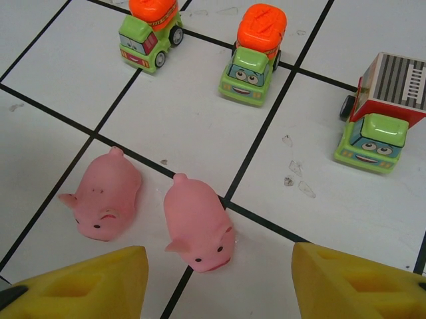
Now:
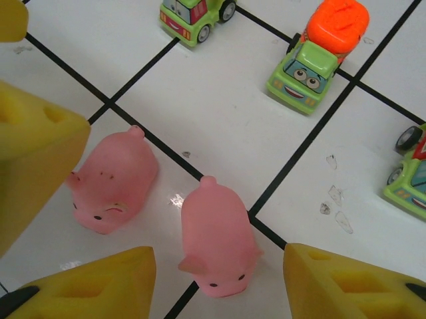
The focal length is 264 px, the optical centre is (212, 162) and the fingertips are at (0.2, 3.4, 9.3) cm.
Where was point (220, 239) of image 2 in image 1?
[197, 221]
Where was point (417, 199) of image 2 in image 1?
[359, 155]
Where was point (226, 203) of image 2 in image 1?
[197, 191]
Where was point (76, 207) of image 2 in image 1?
[79, 222]
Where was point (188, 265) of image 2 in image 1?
[174, 247]
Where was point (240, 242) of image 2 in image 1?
[214, 221]
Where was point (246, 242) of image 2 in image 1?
[219, 220]
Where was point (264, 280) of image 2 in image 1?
[247, 252]
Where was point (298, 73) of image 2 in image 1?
[239, 74]
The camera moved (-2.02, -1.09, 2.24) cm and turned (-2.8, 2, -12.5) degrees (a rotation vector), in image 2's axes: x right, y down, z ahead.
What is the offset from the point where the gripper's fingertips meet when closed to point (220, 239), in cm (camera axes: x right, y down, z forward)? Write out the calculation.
Match in image 1: (197, 221)
Lens distortion: small
Without the rotation = (197, 221) rotated by (2.8, -2, 12.5) degrees = (177, 202)
Disparity in x = 177 - 220 = -43 px
Pixels from centre = 177 - 212 = -35 px
Depth = (focal length · move right - pixels from centre · move ahead) / disparity = (264 · (-2.02) - (-35) · 2.24) / (-43) = (-533.28 - (-78.4)) / (-43) = -454.88 / (-43) = 10.6 cm
Right of the camera = (x - centre x) · depth / focal length = (220 - 212) · 10.6 / 264 = 0.3 cm
Down from the camera = (y - centre y) · depth / focal length = (239 - 162) · 10.6 / 264 = 3.1 cm
Offset = (right, down, depth) - fingertips = (0.3, 3.1, 10.6) - (0.2, 3.4, 9.3) = (0.1, -0.3, 1.3) cm
Between the fingers? maybe
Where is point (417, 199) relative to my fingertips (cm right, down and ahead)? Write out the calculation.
Match in image 1: (359, 155)
Lens distortion: small
Without the rotation = (359, 155) rotated by (2.8, -2, 12.5) degrees = (347, 173)
Disparity in x = 347 - 417 = -70 px
Pixels from centre = 347 - 212 = 135 px
Depth = (focal length · move right - pixels from centre · move ahead) / disparity = (264 · (-2.02) - 135 · 2.24) / (-70) = (-533.28 - 302.4) / (-70) = -835.68 / (-70) = 11.9 cm
Right of the camera ≈ 9.4 cm
Down from the camera ≈ 1.7 cm
Offset = (right, down, depth) - fingertips = (9.4, 1.7, 11.9) - (0.2, 3.4, 9.3) = (9.2, -1.7, 2.6) cm
Between the fingers? no
